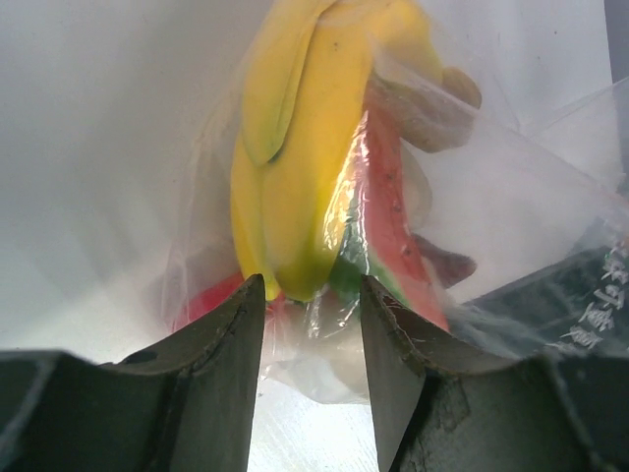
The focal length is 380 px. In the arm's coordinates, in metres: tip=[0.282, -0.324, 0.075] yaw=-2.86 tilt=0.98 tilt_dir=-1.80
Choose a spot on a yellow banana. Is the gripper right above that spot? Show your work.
Yellow banana: at (306, 167)
Where the gripper would land: (311, 284)
Gap right in the picture ≈ -0.007 m
Gap up in the picture ≈ 0.044 m
Picture right, in the arm's axes = (cos(yaw), sin(yaw)) = (cos(-2.86), sin(-2.86)) = (-0.961, -0.278)
Picture up, in the arm's axes = (-sin(yaw), cos(yaw)) = (0.278, -0.961)
Move = gap right × picture right + gap up × picture up = -0.007 × (-0.961, -0.278) + 0.044 × (0.278, -0.961) = (0.019, -0.040) m
New position = tip + move = (0.282, -0.324) + (0.019, -0.040) = (0.301, -0.364) m
Distance to move = √(0.019² + (-0.040)²) = 0.044 m
Lined up (within 0.02 m)? 0.044 ≥ 0.02, so no
